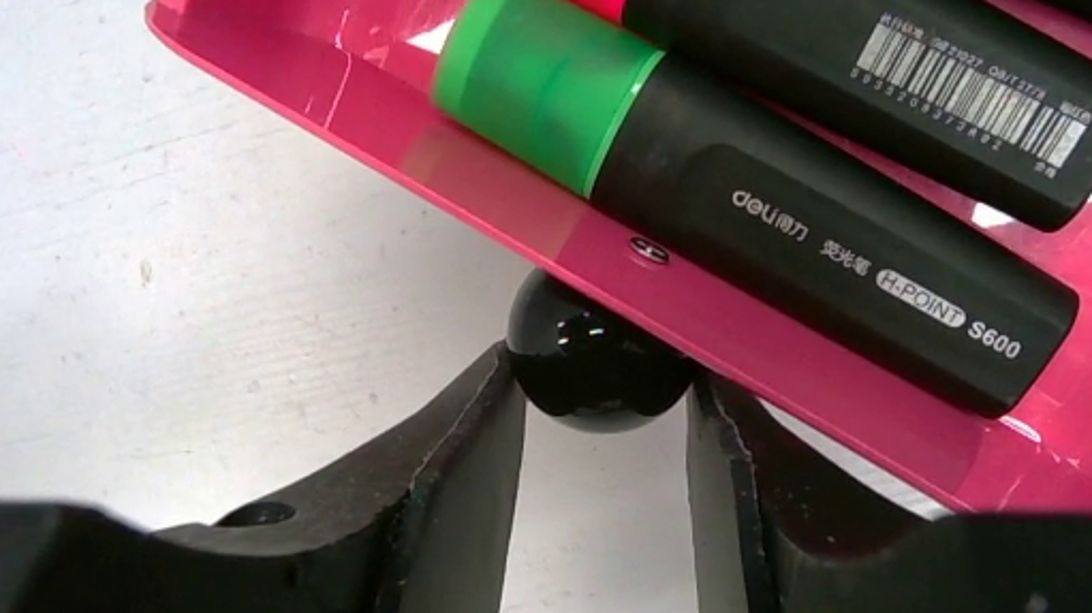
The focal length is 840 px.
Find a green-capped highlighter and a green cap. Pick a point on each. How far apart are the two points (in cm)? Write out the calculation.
Green-capped highlighter: pixel (674, 154), depth ≈ 12.8 cm
Green cap: pixel (541, 75), depth ≈ 13.1 cm
Difference in the image plane ≈ 2.4 cm
Depth difference = 13.1 - 12.8 = 0.3 cm
Total distance = sqrt(difference in the image plane^2 + depth difference^2) = sqrt(2.4^2 + 0.3^2) = 2.4 cm
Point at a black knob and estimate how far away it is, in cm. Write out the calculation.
Pixel: (588, 368)
Edges: (509, 321), (663, 412)
Size in pixels = sqrt((663 - 509)^2 + (412 - 321)^2) = 179 px
Physical size ≈ 2.8 cm
Depth = focal length * physical size / size in pixels = 840 * 2.8 / 179 = 13.1 cm
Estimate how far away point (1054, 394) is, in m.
0.130
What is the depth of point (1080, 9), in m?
0.116
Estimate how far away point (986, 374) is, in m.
0.124
